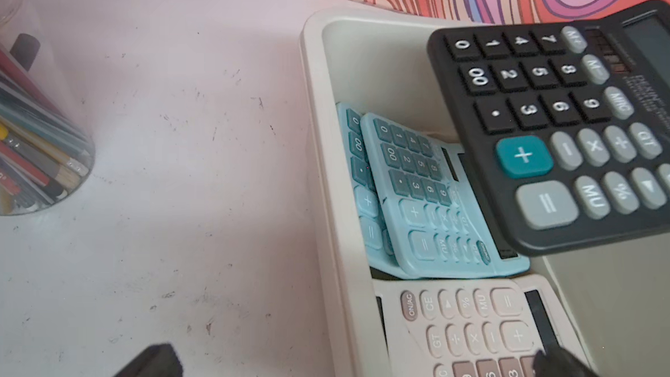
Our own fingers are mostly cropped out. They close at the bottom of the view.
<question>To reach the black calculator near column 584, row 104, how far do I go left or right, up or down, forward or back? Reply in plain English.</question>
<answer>I'd say 11.3 centimeters to the right, 2.3 centimeters up and 11.4 centimeters forward.</answer>
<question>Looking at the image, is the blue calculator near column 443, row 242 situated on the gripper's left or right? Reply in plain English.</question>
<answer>Right, that's it.</answer>
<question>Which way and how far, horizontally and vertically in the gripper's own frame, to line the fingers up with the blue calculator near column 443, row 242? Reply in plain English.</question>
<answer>The alignment correction needed for the blue calculator near column 443, row 242 in the gripper frame is 6.3 centimeters to the right and 8.4 centimeters down.</answer>
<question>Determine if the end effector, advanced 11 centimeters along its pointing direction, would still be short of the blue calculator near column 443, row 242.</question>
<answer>Yes.</answer>
